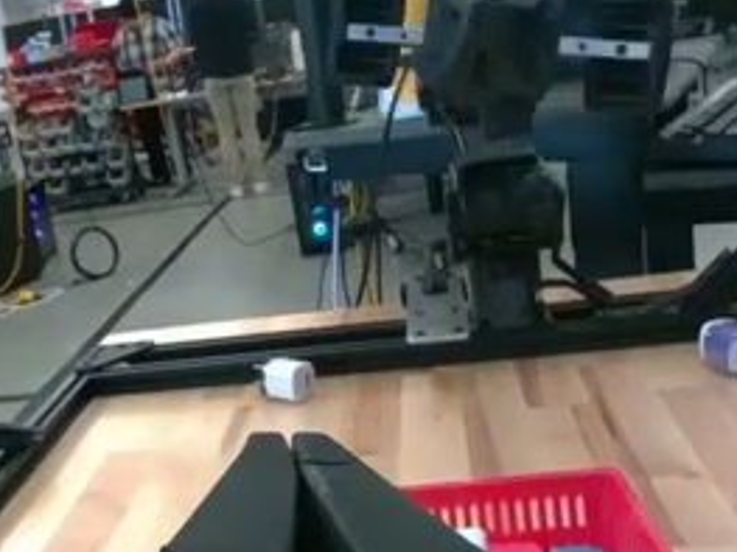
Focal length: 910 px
distance from camera to pixel column 654, row 71? Give it in centimeters. A rough figure will do.
Answer:
55 centimetres
What distance separates pixel column 183, row 208 from the camera? Give it in centimeters. A rough figure will do.
Answer:
518 centimetres
Tell me which of pixel column 214, row 298 and pixel column 404, row 399 sits nearer to the lens.
Answer:
pixel column 404, row 399
Please identify which of pixel column 503, row 32 and pixel column 180, row 399 is nearest the camera.
Answer:
pixel column 503, row 32
How far away does pixel column 138, row 200 sit from the point where this was shot? Give it in centimeters. A rough figure will do.
Answer:
540 centimetres
